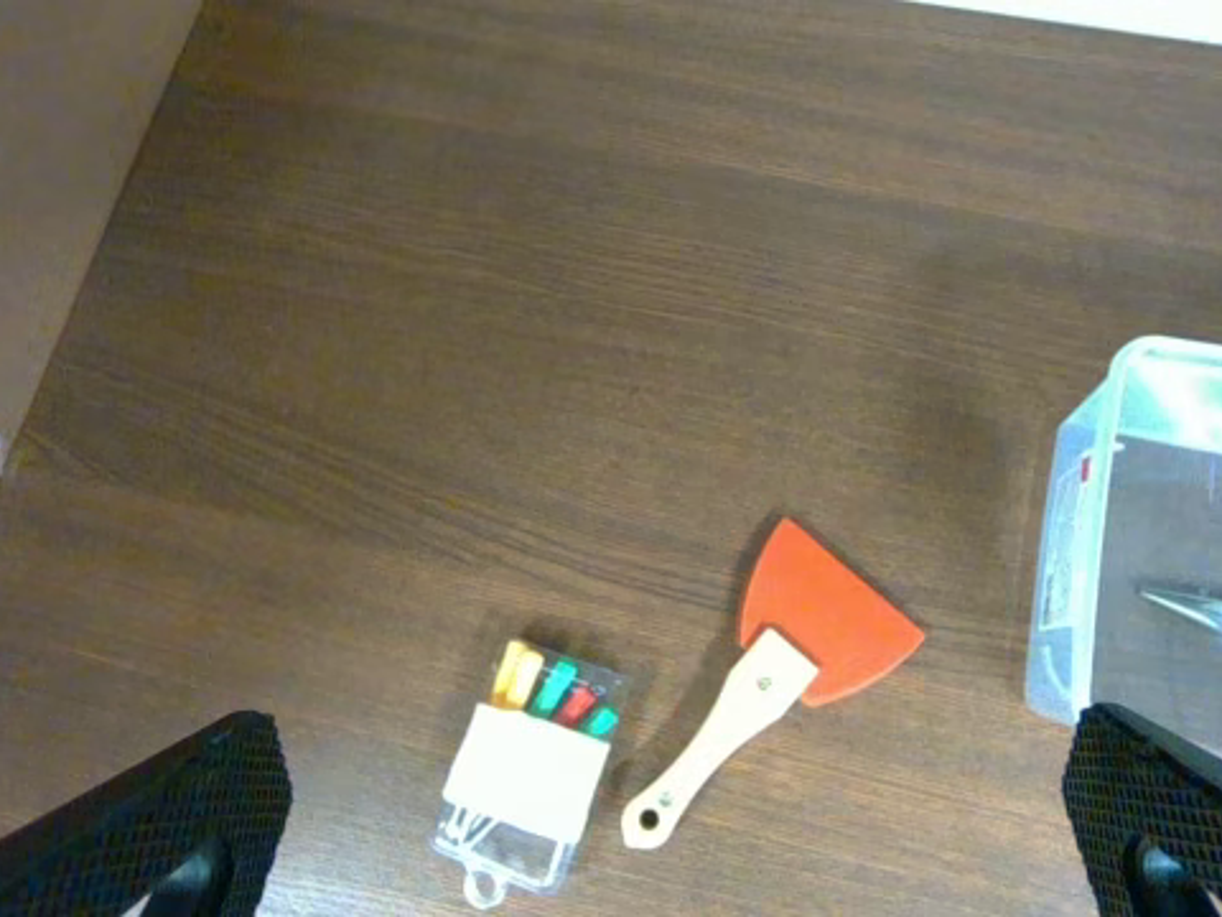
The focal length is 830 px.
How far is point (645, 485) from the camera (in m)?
0.47
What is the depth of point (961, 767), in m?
0.42
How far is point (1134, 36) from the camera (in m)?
0.53
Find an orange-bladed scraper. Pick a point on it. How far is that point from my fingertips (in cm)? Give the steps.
Where the fingertips would meet: at (673, 752), depth ≈ 9.5 cm
Orange-bladed scraper: at (828, 638), depth ≈ 43.6 cm
Forward = object depth - fingertip depth = 43.6 - 9.5 = 34.1 cm
Right of the fingertips ≈ 7.8 cm
Down from the fingertips ≈ 6.0 cm
Total distance = √(forward² + right² + down²) = √(34.1² + 7.8² + 6.0²) = 35.5 cm
